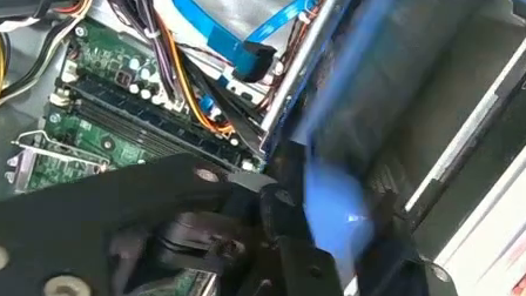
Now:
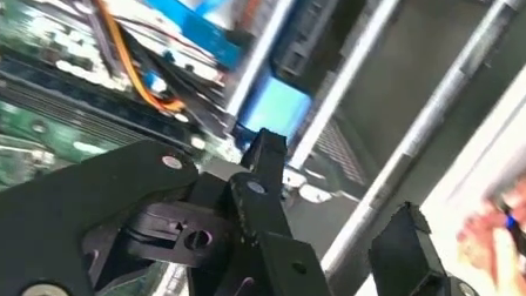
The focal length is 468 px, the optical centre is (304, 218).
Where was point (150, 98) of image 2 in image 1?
[205, 120]
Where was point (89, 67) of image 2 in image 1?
[156, 91]
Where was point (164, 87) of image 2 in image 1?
[219, 111]
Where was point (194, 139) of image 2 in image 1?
[245, 163]
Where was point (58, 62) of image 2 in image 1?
[130, 86]
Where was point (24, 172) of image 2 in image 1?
hidden
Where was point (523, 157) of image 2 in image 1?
out of view
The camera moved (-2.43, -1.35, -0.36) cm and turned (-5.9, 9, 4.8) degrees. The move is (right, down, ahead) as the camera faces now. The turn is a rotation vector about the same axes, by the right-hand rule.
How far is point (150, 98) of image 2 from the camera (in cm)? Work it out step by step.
In image 1: (205, 120)
Lens distortion: small
With the camera's turn undone = (205, 120) rotated by (5.9, -9, -4.8) degrees = (110, 75)
Disparity in x = 110 - 150 = -40 px
Pixels from centre = 110 - 304 = -194 px
Depth = (focal length * move right - pixels from centre * move ahead) / disparity = (468 * (-2.43) - (-194) * (-0.36)) / (-40) = (-1137.24 - 69.84) / (-40) = -1207.08 / (-40) = 30.2 cm
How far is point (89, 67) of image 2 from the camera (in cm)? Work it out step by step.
In image 1: (156, 91)
Lens distortion: small
With the camera's turn undone = (156, 91) rotated by (5.9, -9, -4.8) degrees = (50, 44)
Disparity in x = 50 - 89 = -39 px
Pixels from centre = 50 - 304 = -254 px
Depth = (focal length * move right - pixels from centre * move ahead) / disparity = (468 * (-2.43) - (-254) * (-0.36)) / (-39) = (-1137.24 - 91.44) / (-39) = -1228.68 / (-39) = 31.5 cm
